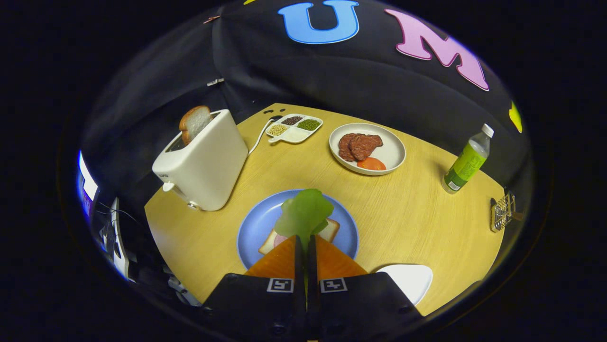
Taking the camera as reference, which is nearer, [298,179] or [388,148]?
[298,179]

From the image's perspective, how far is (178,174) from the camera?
19.1 centimetres

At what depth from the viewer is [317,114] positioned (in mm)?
556

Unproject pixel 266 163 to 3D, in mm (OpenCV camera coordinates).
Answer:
(-106, -40, 392)

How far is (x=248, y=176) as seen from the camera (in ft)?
1.202

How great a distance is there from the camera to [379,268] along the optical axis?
0.651 ft

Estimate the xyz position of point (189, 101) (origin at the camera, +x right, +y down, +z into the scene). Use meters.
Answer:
(-0.667, -0.491, 0.580)

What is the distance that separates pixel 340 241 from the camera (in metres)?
0.235

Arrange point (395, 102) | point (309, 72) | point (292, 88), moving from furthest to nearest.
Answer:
point (292, 88), point (309, 72), point (395, 102)

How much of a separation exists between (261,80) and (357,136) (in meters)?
0.639

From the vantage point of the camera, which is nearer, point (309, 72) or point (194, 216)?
point (194, 216)

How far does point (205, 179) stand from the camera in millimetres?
247

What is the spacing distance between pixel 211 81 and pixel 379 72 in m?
0.897

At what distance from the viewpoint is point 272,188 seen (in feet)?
1.094

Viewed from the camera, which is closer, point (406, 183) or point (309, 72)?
point (406, 183)

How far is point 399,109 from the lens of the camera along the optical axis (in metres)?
0.418

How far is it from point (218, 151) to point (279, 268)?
11.30 inches

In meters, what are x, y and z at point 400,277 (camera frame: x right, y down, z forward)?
(0.158, 0.194, 0.171)

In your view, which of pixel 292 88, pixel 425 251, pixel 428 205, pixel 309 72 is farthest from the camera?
pixel 292 88

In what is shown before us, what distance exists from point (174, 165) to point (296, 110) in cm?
55.9

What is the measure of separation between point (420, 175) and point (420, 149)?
0.133 m

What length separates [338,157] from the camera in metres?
0.344

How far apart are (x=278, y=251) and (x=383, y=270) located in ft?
0.660
